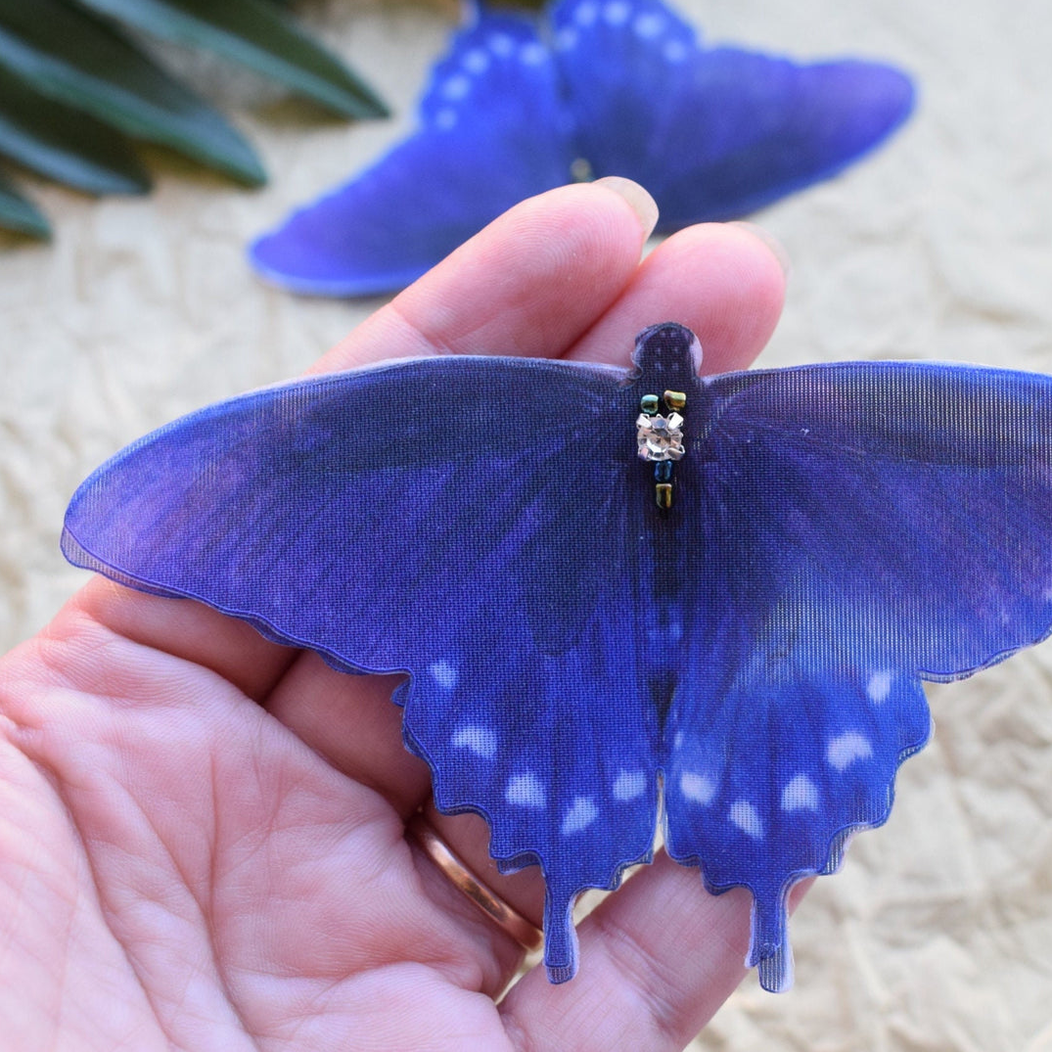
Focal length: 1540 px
> Estimate the real-world distance between the silk butterfly pin seen at 673,578 and the rose gold ring seen at 473,884.
4.0 cm
> Length of the rose gold ring seen at 473,884 (longest side)?
1.9 cm
